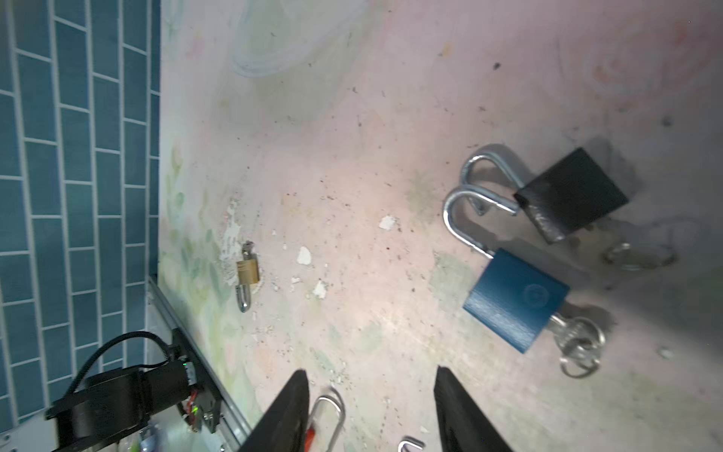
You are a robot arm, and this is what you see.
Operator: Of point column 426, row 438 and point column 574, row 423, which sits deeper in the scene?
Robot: point column 426, row 438
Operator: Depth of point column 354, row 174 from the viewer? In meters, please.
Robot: ~0.202 m
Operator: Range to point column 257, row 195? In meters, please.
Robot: ~0.293 m
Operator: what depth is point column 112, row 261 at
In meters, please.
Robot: ~0.559 m
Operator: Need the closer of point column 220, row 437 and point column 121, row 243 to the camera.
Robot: point column 220, row 437
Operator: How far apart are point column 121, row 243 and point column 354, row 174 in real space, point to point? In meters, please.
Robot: ~0.648 m
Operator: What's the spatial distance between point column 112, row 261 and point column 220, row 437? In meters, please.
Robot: ~0.442 m
